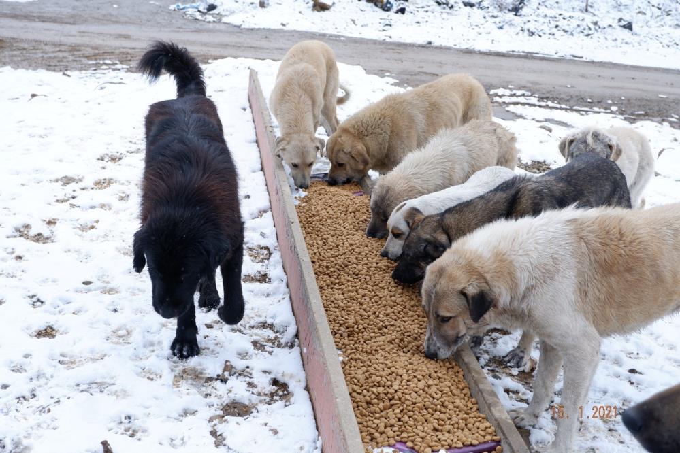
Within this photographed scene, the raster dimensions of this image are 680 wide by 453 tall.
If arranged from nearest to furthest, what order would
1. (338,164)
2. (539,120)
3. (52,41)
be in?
(338,164)
(539,120)
(52,41)

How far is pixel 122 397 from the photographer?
3.56 m

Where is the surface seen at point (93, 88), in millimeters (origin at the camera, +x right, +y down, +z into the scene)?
(-4433, -2492, 9773)

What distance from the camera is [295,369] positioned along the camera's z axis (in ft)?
13.2

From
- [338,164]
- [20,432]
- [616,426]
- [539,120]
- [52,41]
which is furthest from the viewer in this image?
[52,41]

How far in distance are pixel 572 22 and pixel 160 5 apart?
1656 centimetres

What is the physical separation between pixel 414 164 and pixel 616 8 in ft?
79.0

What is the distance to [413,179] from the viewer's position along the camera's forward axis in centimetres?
597

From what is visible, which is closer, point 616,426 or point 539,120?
point 616,426

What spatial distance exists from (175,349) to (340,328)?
1281mm

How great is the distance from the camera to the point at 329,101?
30.1ft

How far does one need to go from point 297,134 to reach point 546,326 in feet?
15.7

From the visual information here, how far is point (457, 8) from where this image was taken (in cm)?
2309

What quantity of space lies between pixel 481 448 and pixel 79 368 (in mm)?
2731

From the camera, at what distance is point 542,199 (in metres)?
4.77

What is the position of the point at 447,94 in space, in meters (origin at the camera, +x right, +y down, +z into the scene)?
(1.54, -1.90, 7.78)

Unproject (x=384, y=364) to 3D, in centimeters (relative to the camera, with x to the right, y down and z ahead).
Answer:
(33, 103, 403)

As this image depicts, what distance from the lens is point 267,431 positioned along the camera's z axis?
344 centimetres

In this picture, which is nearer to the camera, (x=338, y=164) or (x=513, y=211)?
(x=513, y=211)

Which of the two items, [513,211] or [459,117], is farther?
[459,117]

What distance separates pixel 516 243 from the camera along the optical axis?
3.71 meters

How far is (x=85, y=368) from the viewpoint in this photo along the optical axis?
147 inches

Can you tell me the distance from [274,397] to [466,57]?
50.4ft
